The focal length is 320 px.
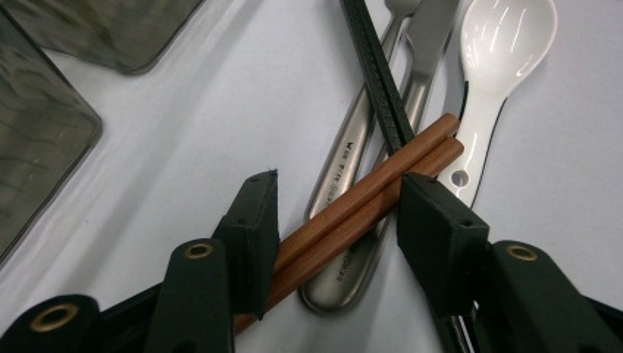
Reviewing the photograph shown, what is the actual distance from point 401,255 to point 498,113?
0.241 feet

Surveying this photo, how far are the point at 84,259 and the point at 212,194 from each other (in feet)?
0.161

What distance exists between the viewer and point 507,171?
13.7 cm

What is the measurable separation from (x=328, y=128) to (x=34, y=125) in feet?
0.348

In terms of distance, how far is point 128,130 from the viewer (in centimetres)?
13.7

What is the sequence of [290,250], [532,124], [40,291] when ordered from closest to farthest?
1. [290,250]
2. [40,291]
3. [532,124]

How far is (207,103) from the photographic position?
0.145 meters

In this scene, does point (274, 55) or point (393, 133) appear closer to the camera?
point (393, 133)

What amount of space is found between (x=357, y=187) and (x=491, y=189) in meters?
0.065

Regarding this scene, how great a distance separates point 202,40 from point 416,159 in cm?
12.5

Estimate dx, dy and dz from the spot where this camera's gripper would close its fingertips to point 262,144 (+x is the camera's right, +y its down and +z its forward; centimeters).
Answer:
(-3.1, -2.1, 2.4)

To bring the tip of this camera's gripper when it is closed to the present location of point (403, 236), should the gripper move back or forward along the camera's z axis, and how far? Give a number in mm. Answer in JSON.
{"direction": "back", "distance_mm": 24}

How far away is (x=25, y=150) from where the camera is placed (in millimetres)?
104

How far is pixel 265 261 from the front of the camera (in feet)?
0.245

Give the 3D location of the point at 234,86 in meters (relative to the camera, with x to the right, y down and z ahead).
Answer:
(-0.036, -0.043, 0.150)

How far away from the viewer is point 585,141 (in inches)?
5.75

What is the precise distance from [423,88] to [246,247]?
0.118m

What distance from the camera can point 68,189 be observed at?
0.124 meters

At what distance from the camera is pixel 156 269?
112mm

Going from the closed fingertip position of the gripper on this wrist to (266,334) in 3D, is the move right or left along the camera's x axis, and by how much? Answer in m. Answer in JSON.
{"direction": "left", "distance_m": 0.024}

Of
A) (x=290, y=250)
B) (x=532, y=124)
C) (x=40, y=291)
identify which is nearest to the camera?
(x=290, y=250)

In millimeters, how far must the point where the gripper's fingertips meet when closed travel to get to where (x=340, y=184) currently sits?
14

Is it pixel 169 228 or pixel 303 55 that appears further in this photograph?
pixel 303 55

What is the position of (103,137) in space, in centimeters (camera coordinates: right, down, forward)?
(-8.9, -1.7, 13.5)

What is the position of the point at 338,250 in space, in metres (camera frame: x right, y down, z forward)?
(0.009, 0.024, 0.104)

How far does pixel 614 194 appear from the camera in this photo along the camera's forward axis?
0.441ft

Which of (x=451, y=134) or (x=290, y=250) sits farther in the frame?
(x=451, y=134)
